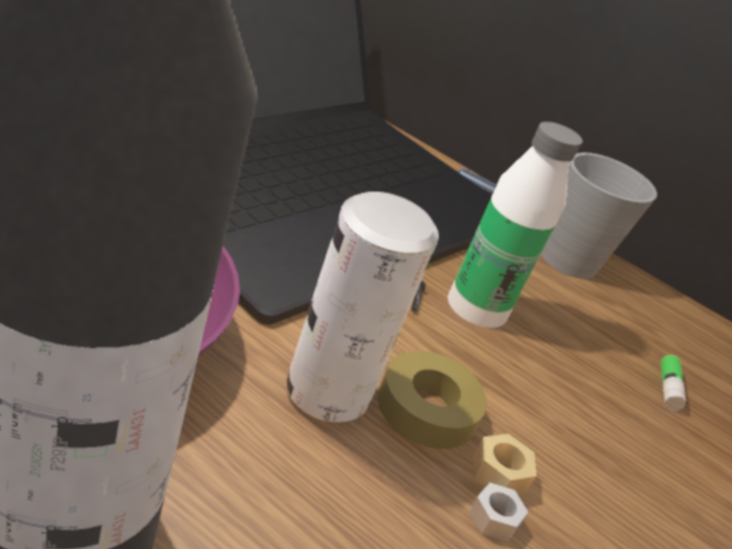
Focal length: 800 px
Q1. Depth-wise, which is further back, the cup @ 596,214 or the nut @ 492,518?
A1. The cup.

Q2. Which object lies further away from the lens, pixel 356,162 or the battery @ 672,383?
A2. Pixel 356,162.

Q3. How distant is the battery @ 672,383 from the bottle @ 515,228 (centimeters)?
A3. 16.9 cm.

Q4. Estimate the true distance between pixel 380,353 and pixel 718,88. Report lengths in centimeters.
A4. 56.4 cm.

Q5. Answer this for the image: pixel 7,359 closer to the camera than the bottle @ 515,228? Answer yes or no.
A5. Yes.

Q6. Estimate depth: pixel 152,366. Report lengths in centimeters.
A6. 27.2 cm.

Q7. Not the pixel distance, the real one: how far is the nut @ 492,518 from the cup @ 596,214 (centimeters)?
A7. 30.9 cm.

